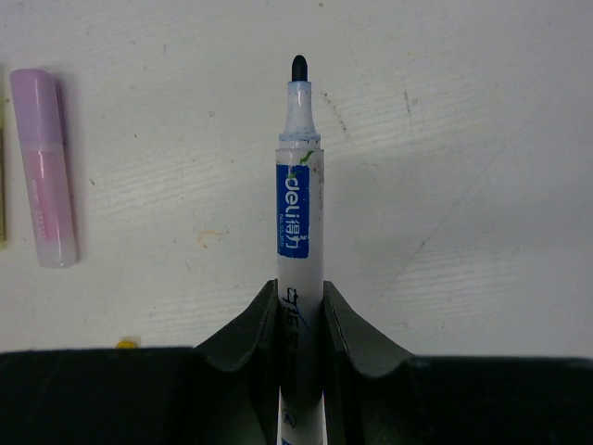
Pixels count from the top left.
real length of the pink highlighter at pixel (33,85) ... 0.119 m
